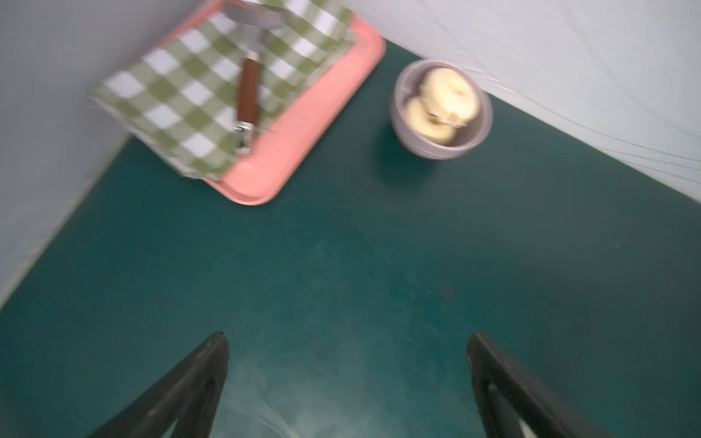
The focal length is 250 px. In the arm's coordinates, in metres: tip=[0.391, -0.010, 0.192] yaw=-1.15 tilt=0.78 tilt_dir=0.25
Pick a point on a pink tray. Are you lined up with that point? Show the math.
Pink tray: pixel (254, 180)
Going straight down, the gripper lands at: (319, 314)
Offset right in the picture ≈ -0.079 m
Offset up in the picture ≈ 0.138 m
Picture right, in the arm's axes = (cos(yaw), sin(yaw)) = (cos(-1.15), sin(-1.15)) = (0.408, -0.913)
Picture up, in the arm's axes = (-sin(yaw), cos(yaw)) = (0.913, 0.408)
Move = offset right * picture right + offset up * picture up = -0.079 * (0.408, -0.913) + 0.138 * (0.913, 0.408) = (0.094, 0.128) m
New position = tip + move = (0.391, -0.010) + (0.094, 0.128) = (0.485, 0.118) m
Distance to move = sqrt(0.094^2 + 0.128^2) = 0.159 m
Lined up (within 0.02 m)? 0.159 >= 0.02, so no
